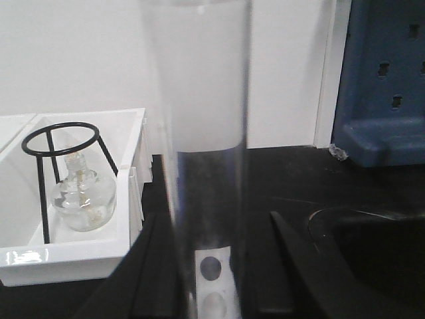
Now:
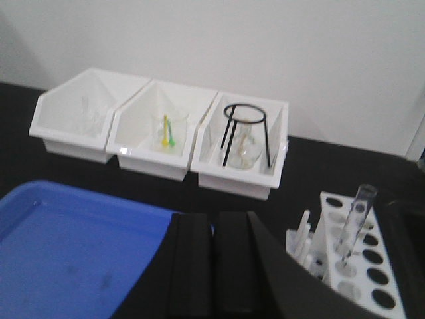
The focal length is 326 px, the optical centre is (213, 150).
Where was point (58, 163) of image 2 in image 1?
out of view
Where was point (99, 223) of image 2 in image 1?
out of view
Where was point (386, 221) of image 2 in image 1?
[312, 248]
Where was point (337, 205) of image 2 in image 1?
[217, 270]
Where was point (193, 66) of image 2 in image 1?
out of view
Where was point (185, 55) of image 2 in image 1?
out of view
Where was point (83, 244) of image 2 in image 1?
out of view
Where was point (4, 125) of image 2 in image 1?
out of view
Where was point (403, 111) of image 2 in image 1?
[296, 89]
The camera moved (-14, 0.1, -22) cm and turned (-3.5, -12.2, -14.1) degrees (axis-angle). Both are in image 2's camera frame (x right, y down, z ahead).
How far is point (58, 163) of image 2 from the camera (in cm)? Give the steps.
Same point in image 1: out of view, so can't triangulate
Depth by eye ≈ 64.3 cm
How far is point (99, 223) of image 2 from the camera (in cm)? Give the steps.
Same point in image 1: out of view, so can't triangulate
Depth by eye ≈ 51.7 cm
